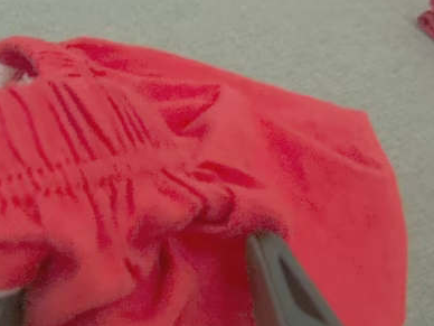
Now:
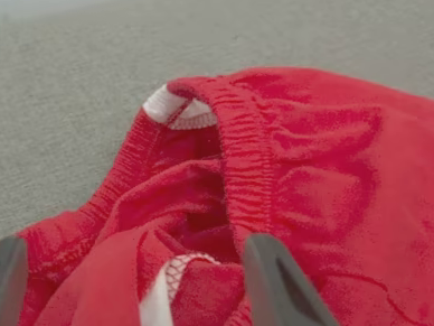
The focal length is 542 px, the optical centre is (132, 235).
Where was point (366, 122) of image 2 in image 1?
[202, 98]
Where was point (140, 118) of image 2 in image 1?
out of view
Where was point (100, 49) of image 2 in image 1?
out of view
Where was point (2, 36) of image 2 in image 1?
out of view
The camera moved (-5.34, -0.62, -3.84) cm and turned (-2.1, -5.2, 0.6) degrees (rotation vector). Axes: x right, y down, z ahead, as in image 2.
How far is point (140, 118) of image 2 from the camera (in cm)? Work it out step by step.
In image 1: out of view, so can't triangulate
Estimated depth ≈ 24.4 cm
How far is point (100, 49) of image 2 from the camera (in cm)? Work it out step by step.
In image 1: out of view, so can't triangulate
Estimated depth ≈ 32.5 cm
